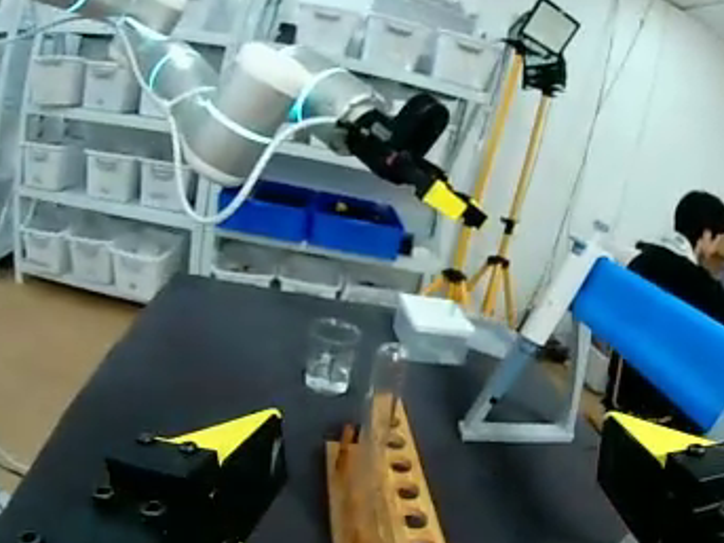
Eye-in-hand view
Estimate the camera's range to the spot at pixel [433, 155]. 1.94 m
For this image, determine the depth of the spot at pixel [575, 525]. 0.38 m
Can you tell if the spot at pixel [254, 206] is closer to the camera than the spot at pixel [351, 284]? yes
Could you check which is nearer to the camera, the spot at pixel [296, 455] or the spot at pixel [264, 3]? the spot at pixel [296, 455]
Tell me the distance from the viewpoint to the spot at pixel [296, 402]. 0.54 m
